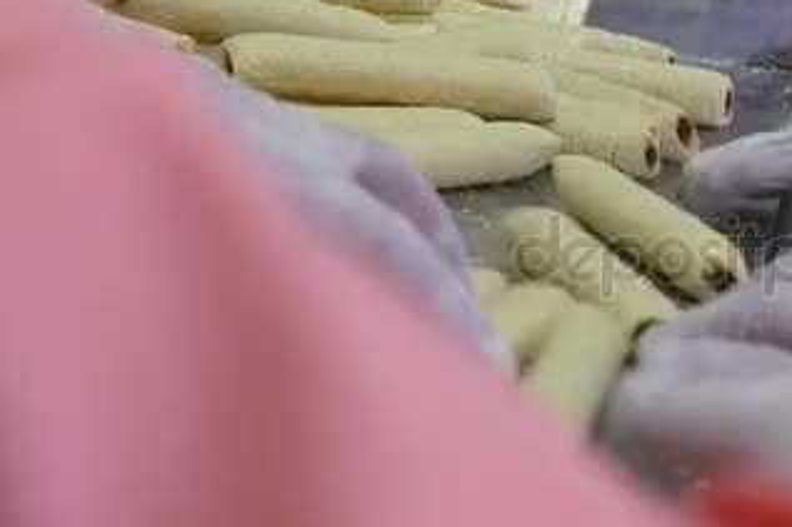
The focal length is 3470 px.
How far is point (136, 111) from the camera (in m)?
0.791
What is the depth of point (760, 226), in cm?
124.4
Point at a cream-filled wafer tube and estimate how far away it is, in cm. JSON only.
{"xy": [391, 76], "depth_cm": 128.1}
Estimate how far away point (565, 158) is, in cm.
126.0
